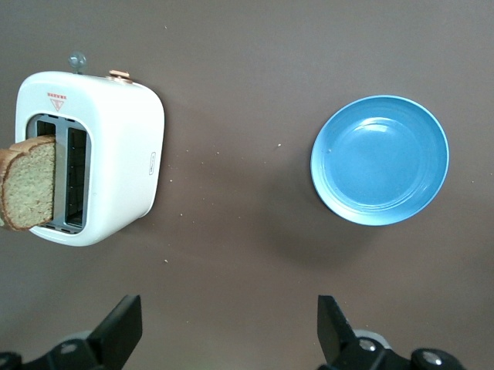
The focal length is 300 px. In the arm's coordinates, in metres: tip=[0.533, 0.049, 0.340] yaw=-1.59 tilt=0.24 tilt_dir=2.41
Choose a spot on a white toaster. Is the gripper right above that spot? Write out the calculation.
White toaster: at (105, 121)
Going straight down, the gripper lands at: (275, 170)
Offset right in the image ≈ -0.191 m
Offset up in the image ≈ 0.090 m
Image right, in the arm's axes = (cos(yaw), sin(yaw)) = (cos(-1.59), sin(-1.59)) = (-0.019, -1.000)
Image up, in the arm's axes = (-sin(yaw), cos(yaw)) = (1.000, -0.019)
Move = offset right × image right + offset up × image up = -0.191 × (-0.019, -1.000) + 0.090 × (1.000, -0.019) = (0.094, 0.189) m
Goal = tip + move = (0.533, 0.049) + (0.094, 0.189) = (0.627, 0.238) m
Distance to move = √(0.094² + 0.189²) = 0.211 m
Lined up (within 0.02 m)? 0.211 ≥ 0.02, so no
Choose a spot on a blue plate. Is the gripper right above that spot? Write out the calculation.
Blue plate: at (380, 161)
Going straight down, the gripper lands at: (275, 170)
Offset right in the image ≈ 0.163 m
Offset up in the image ≈ 0.017 m
Image right, in the arm's axes = (cos(yaw), sin(yaw)) = (cos(-1.59), sin(-1.59)) = (-0.019, -1.000)
Image up, in the arm's axes = (-sin(yaw), cos(yaw)) = (1.000, -0.019)
Move = offset right × image right + offset up × image up = 0.163 × (-0.019, -1.000) + 0.017 × (1.000, -0.019) = (0.014, -0.163) m
Goal = tip + move = (0.533, 0.049) + (0.014, -0.163) = (0.547, -0.114) m
Distance to move = √(0.014² + (-0.163)²) = 0.164 m
Lined up (within 0.02 m)? 0.164 ≥ 0.02, so no
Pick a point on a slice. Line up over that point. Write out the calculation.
Slice: at (28, 162)
Going straight down, the gripper lands at: (275, 170)
Offset right in the image ≈ -0.265 m
Offset up in the image ≈ 0.048 m
Image right, in the arm's axes = (cos(yaw), sin(yaw)) = (cos(-1.59), sin(-1.59)) = (-0.019, -1.000)
Image up, in the arm's axes = (-sin(yaw), cos(yaw)) = (1.000, -0.019)
Move = offset right × image right + offset up × image up = -0.265 × (-0.019, -1.000) + 0.048 × (1.000, -0.019) = (0.053, 0.264) m
Goal = tip + move = (0.533, 0.049) + (0.053, 0.264) = (0.586, 0.313) m
Distance to move = √(0.053² + 0.264²) = 0.269 m
Lined up before the move (within 0.02 m)? 0.269 ≥ 0.02, so no
